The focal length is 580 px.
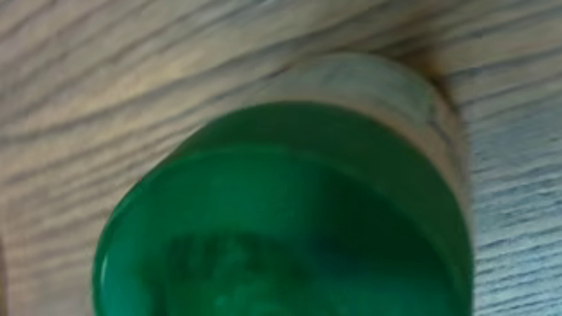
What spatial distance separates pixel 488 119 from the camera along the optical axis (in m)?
0.16

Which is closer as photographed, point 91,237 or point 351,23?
point 351,23

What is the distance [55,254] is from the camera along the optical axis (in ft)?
0.71

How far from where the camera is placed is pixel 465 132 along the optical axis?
0.519 ft

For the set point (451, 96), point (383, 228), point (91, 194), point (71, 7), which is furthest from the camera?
point (91, 194)

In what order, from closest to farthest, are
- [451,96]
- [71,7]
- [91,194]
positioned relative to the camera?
1. [451,96]
2. [71,7]
3. [91,194]

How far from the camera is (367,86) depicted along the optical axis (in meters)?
0.12

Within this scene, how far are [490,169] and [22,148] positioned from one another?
0.502 ft

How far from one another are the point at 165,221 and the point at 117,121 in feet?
0.35

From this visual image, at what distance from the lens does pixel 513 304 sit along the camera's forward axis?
0.568 ft

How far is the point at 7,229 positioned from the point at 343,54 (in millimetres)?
140

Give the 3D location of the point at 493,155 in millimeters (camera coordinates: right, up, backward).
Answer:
(62, 1, -160)

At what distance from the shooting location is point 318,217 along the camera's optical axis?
8.7cm

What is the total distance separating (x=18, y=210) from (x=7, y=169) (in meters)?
0.01

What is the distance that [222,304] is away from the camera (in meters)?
0.10

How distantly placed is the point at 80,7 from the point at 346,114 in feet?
0.38

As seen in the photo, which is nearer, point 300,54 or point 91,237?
point 300,54

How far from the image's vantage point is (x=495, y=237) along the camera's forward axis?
0.550 ft

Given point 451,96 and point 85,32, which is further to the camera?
point 85,32

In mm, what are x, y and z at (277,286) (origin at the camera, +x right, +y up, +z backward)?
(0, -20, -92)

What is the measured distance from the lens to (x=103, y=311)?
103 mm

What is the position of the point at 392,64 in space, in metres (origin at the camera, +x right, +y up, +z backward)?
(0.030, 0.025, -0.151)
